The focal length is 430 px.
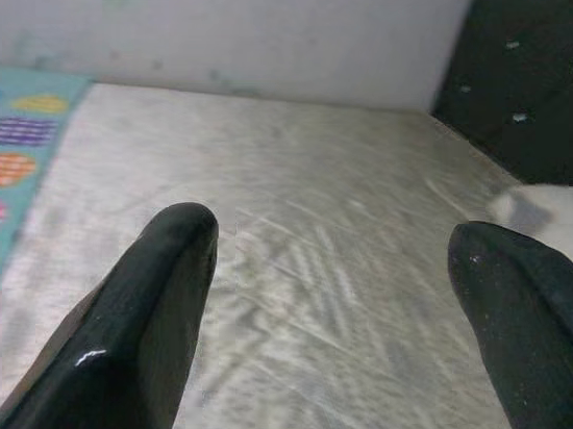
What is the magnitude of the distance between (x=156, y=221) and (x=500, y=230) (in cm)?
7.3

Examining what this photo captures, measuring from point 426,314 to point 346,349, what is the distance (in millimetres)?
168

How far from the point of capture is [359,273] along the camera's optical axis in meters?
0.738

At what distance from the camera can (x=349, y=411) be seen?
0.513 meters

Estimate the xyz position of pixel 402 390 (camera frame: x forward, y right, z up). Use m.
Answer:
(0.549, 0.152, -0.230)

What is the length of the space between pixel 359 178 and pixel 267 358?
0.597 m

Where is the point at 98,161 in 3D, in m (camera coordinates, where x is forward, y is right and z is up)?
(0.890, -0.385, 0.108)

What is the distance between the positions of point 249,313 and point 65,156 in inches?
21.54

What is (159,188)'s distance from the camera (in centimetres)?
84.9

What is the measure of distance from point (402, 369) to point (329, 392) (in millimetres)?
116

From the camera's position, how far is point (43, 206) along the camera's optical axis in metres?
0.740

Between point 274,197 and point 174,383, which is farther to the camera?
point 274,197

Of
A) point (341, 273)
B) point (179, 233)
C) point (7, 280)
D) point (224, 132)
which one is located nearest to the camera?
point (179, 233)

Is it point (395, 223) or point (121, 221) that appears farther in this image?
point (395, 223)

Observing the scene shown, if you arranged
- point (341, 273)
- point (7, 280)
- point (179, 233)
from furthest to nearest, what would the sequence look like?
1. point (341, 273)
2. point (7, 280)
3. point (179, 233)

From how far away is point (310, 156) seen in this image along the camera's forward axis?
1.097 meters

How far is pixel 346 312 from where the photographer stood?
25.66 inches

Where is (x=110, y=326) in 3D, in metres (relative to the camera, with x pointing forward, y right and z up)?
(0.062, -0.025, -0.016)

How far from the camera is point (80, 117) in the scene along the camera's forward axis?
104.6 centimetres

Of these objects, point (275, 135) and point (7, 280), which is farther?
point (275, 135)

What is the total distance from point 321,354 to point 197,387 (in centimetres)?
16.8

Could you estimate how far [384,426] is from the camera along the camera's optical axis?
1.654 feet

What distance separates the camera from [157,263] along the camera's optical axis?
74 mm
